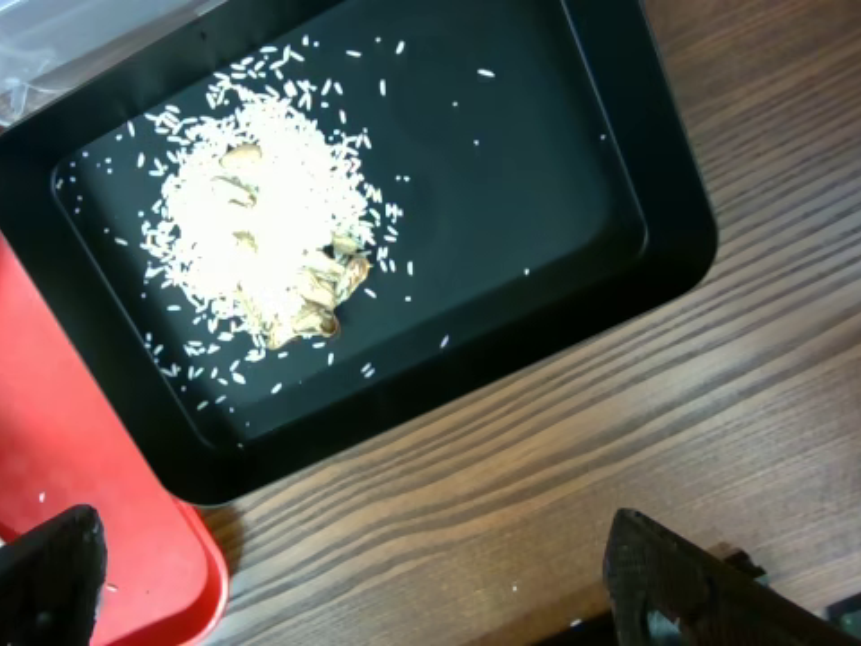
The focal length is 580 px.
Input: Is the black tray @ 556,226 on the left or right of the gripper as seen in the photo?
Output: right
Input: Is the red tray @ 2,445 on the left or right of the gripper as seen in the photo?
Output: left
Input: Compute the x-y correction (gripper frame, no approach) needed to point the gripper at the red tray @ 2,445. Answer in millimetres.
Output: 187 millimetres left, 116 millimetres down
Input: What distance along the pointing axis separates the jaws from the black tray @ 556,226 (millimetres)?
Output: around 199 millimetres
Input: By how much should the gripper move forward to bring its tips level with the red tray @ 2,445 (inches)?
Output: around 7.0 inches
